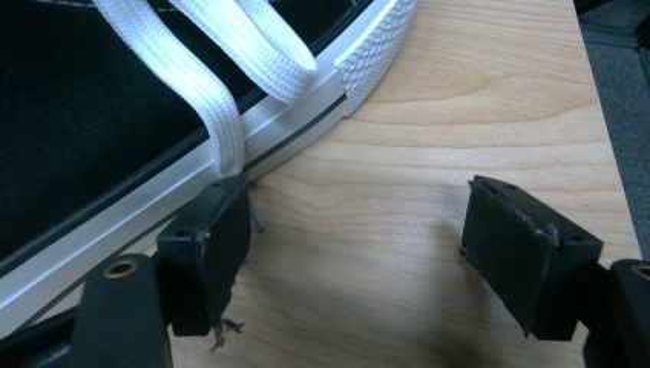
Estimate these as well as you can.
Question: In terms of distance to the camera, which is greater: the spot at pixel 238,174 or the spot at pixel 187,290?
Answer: The spot at pixel 238,174

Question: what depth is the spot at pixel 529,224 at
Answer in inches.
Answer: 2.6 inches

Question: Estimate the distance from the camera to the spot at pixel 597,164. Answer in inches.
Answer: 4.7 inches

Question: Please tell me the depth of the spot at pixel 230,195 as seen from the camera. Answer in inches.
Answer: 3.0 inches

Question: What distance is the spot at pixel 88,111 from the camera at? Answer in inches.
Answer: 3.0 inches

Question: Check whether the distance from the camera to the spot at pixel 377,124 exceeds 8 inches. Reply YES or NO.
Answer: NO

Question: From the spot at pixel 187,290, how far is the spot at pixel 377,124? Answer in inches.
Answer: 3.5 inches

